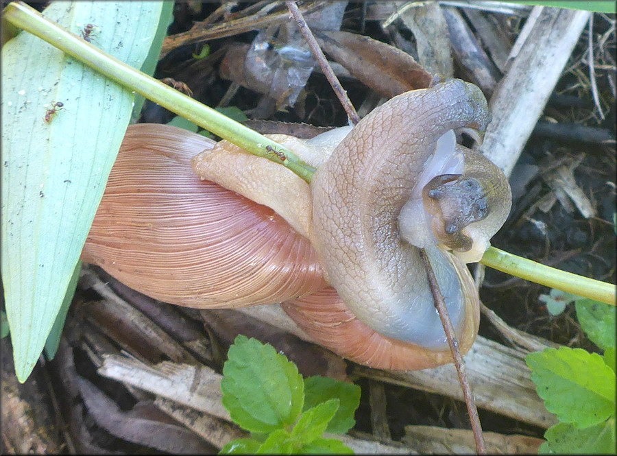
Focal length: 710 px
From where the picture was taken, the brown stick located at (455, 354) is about 0.10 meters away.
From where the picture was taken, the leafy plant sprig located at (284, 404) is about 0.10 meters away.
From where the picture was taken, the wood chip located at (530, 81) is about 0.13 meters away.
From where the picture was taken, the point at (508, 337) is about 0.13 meters away.
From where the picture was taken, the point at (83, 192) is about 0.10 meters away.
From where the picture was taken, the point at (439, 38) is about 0.14 meters away.
